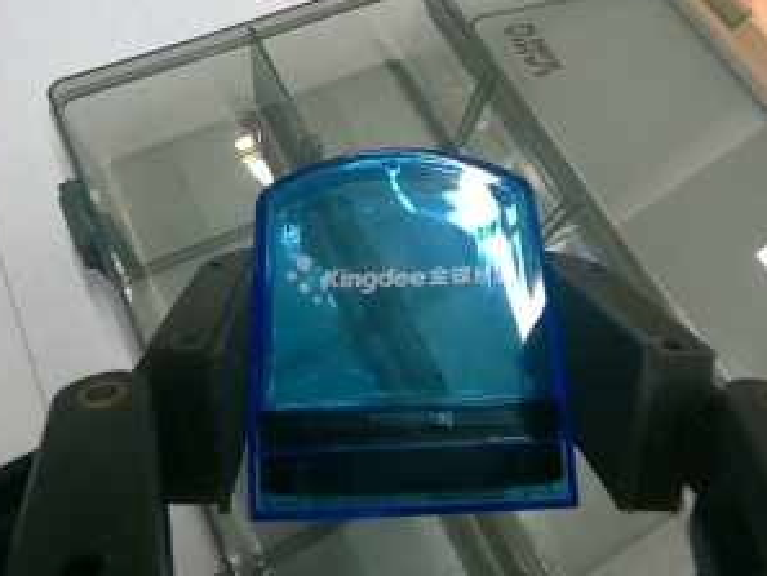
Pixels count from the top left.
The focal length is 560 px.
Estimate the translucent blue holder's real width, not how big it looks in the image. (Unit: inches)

My estimate is 1.7 inches.

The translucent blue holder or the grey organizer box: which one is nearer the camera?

The translucent blue holder is closer to the camera.

